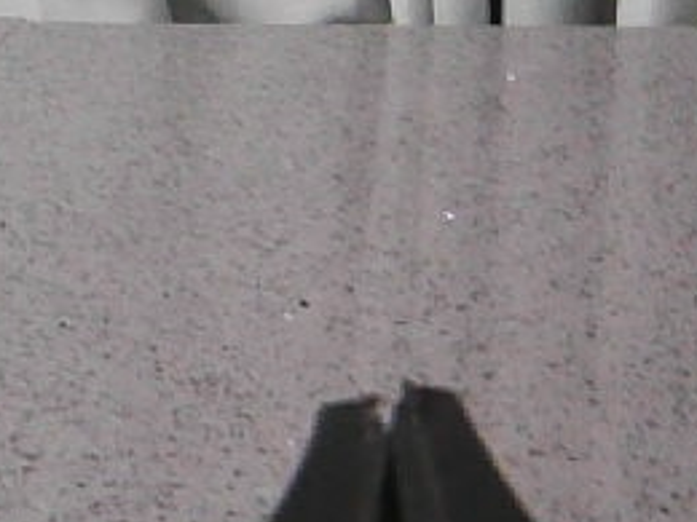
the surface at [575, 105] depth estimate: 0.56 m
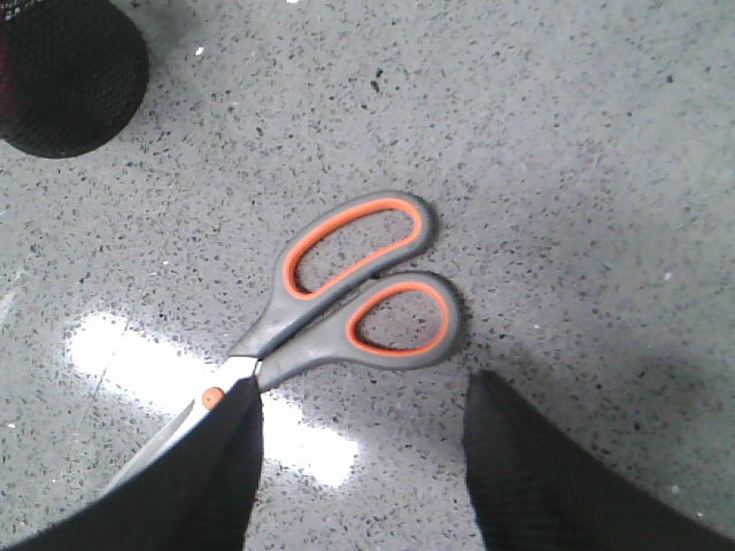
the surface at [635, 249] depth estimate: 0.24 m
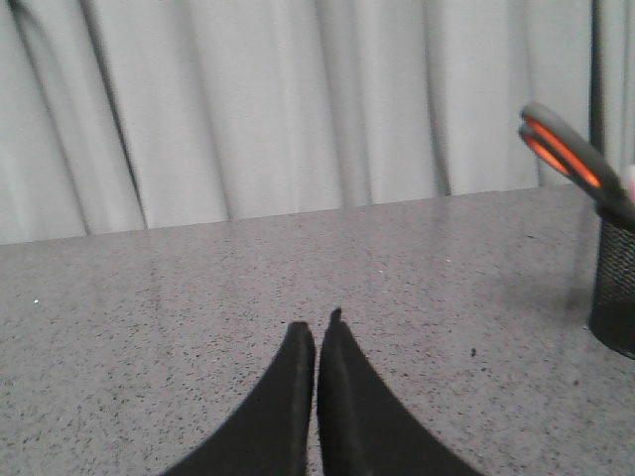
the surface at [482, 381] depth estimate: 0.32 m
